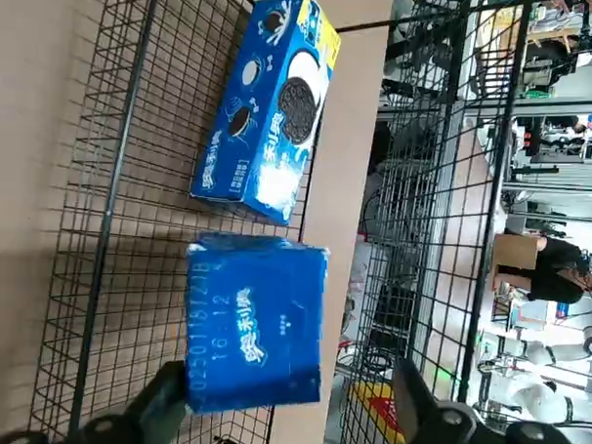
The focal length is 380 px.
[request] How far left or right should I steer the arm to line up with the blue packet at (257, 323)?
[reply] Left 11 mm.
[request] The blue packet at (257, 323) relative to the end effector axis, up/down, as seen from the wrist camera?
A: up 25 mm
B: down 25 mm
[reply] A
